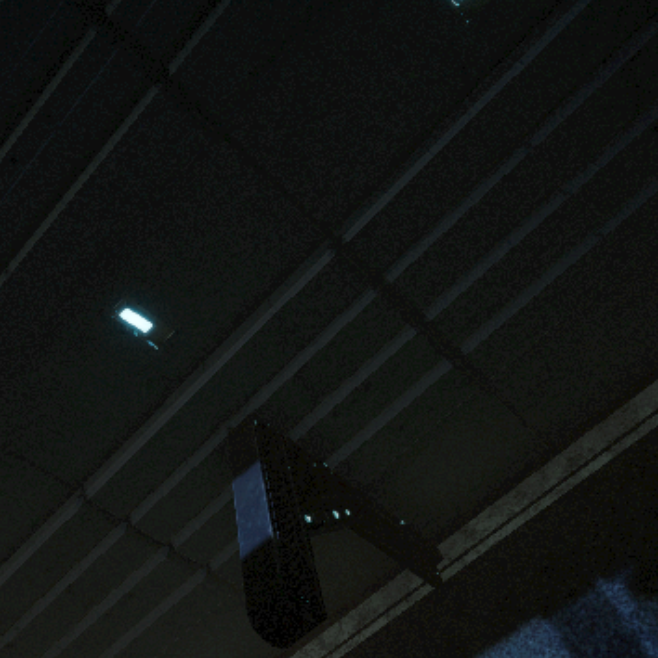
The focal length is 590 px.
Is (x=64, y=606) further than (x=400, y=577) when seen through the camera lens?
No

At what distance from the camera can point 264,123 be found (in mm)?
7742

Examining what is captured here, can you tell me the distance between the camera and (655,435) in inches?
408

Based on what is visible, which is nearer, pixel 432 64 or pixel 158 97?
pixel 158 97

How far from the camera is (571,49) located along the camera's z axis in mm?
8042

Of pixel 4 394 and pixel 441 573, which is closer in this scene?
pixel 4 394

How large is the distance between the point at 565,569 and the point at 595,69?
24.1 feet

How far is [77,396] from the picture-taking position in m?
8.85

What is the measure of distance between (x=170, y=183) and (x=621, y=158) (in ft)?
20.4

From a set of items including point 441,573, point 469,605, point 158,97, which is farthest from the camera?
point 441,573

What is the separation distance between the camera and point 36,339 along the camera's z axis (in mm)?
8293

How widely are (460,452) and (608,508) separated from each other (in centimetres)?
236

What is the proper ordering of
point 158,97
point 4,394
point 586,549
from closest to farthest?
point 158,97
point 4,394
point 586,549

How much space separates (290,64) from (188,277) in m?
3.14

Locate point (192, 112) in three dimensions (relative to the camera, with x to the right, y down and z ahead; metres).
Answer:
(-1.75, -2.73, 7.35)

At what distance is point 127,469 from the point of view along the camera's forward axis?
9.40m

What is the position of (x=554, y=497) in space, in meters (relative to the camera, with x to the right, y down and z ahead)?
(3.78, 2.89, 10.81)

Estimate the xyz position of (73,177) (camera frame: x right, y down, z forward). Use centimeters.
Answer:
(-338, -200, 745)

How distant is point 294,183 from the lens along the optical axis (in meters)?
8.17

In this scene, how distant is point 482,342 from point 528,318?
0.78 meters

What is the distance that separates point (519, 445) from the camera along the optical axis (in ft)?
36.8

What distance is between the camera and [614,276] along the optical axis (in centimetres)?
975

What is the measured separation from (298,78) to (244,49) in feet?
2.67
